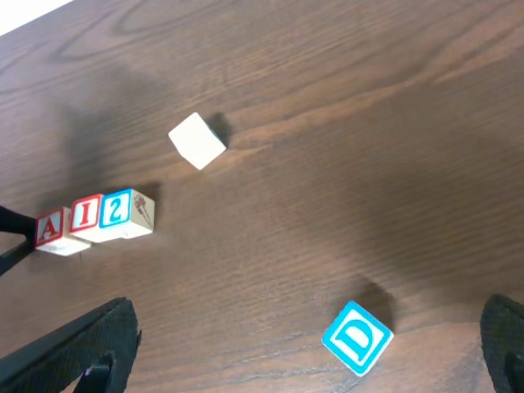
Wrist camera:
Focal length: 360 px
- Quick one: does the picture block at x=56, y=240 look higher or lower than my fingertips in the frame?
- In the frame, the picture block at x=56, y=240 appears higher than the fingertips.
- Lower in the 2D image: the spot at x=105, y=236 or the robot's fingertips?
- The robot's fingertips are lower in the 2D image.
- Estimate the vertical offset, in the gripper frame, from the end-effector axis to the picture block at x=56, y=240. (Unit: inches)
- You'd move 3.3 in down.
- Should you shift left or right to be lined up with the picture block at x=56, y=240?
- For the picture block at x=56, y=240, it's left.
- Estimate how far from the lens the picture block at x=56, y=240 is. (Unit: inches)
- Around 11.3 in.
